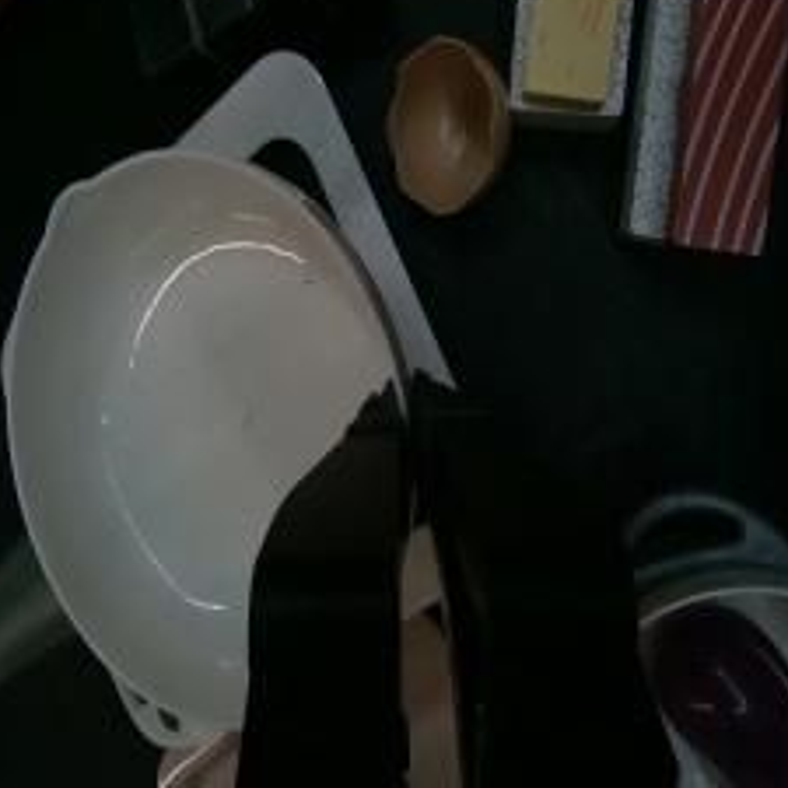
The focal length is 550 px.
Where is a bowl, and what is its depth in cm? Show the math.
Position in the image: (450, 127)
Edges: (389, 113), (509, 139)
Apparent size = √((509 − 389)² + (139 − 113)²) = 123 px
Actual size ≈ 4.0 cm
Distance = focal length × actual size ÷ apparent size = 550 × 4.0 ÷ 123 = 17.9 cm
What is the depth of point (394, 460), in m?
0.10
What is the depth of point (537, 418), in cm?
19.4
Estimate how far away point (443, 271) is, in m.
0.20
